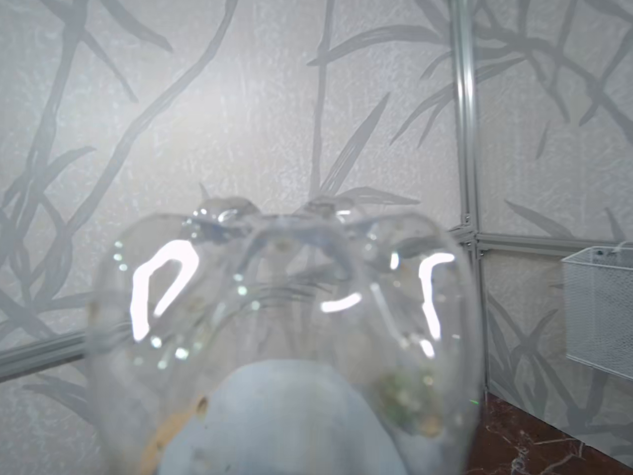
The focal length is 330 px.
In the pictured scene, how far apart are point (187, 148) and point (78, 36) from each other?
21.8 centimetres

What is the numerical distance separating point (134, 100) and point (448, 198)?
72.5 cm

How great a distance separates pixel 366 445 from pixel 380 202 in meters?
0.73

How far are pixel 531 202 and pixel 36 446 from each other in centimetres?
104.1

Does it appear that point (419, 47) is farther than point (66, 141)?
Yes

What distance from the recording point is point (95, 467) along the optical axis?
1.771 ft

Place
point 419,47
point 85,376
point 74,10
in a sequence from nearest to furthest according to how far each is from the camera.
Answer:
1. point 74,10
2. point 85,376
3. point 419,47

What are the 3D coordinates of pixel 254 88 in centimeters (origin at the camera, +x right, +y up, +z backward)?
(-12.0, 26.0, -62.9)

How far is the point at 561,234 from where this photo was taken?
0.74 metres

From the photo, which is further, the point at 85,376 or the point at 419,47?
the point at 419,47

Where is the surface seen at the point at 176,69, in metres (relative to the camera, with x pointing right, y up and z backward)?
(-0.243, 0.268, -0.560)

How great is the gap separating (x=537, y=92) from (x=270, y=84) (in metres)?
0.54

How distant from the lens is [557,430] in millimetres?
726

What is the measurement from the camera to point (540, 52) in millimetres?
715

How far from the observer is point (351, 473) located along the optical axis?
3.82 inches

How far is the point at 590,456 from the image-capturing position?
2.163ft

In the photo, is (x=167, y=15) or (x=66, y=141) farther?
(x=167, y=15)

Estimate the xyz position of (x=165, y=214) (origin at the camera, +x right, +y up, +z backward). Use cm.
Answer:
(-26.1, 3.7, -55.3)

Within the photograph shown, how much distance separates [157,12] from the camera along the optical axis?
539 millimetres

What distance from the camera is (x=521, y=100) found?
2.487ft

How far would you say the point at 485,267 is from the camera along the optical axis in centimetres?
90.3

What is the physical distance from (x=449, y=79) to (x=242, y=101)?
0.52 meters

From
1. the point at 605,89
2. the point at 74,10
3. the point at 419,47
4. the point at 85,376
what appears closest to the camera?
the point at 74,10
